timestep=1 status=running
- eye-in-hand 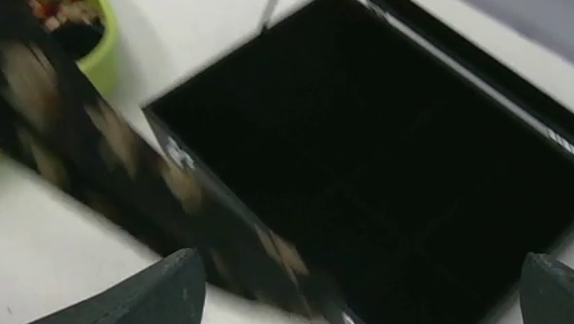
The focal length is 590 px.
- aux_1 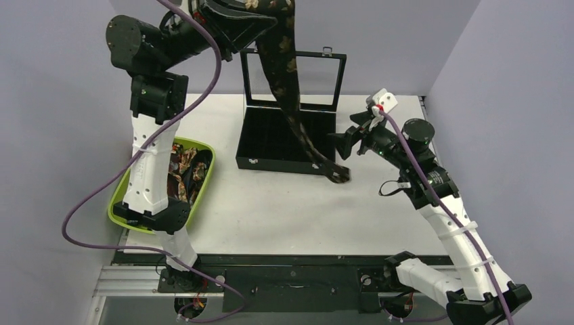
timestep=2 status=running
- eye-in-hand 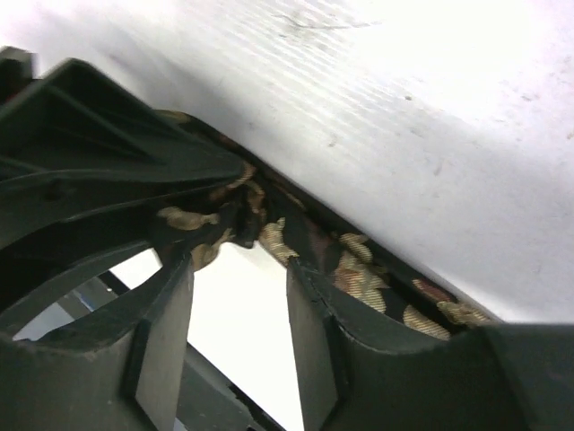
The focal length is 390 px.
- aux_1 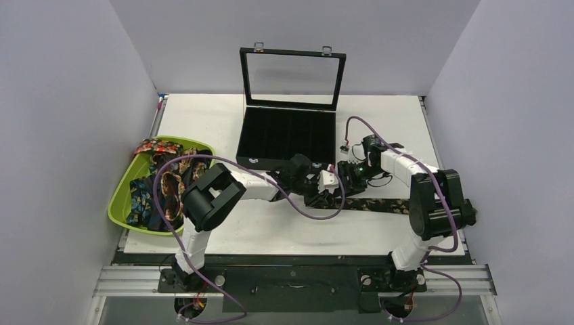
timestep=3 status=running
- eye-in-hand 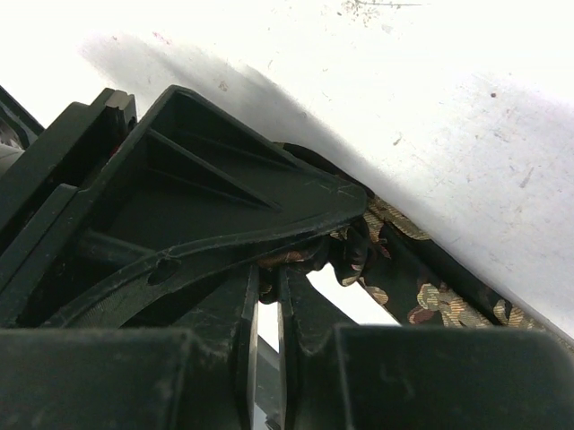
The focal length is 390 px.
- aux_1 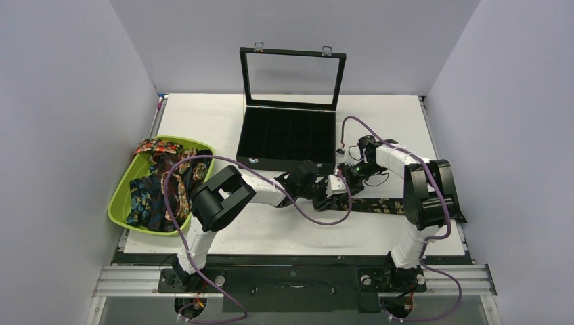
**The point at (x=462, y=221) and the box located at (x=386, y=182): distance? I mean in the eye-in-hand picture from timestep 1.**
~0.074 meters

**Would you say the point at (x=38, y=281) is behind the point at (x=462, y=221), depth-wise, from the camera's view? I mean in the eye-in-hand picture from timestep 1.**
yes

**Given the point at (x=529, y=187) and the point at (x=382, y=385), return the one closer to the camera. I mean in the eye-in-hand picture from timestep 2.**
the point at (x=382, y=385)

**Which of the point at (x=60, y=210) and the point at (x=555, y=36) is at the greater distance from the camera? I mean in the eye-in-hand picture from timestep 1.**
the point at (x=60, y=210)

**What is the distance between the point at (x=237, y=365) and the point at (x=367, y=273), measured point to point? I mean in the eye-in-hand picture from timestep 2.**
~0.159 meters

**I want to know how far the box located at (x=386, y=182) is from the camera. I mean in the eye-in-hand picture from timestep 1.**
~0.507 meters

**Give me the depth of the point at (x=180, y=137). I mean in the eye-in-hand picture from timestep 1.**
~0.545 meters

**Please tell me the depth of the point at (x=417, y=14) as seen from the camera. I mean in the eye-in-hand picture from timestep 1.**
~0.563 meters

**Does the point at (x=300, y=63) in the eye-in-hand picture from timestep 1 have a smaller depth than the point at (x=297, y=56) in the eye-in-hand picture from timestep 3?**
no

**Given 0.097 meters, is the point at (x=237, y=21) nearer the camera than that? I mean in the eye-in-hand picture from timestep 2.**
no

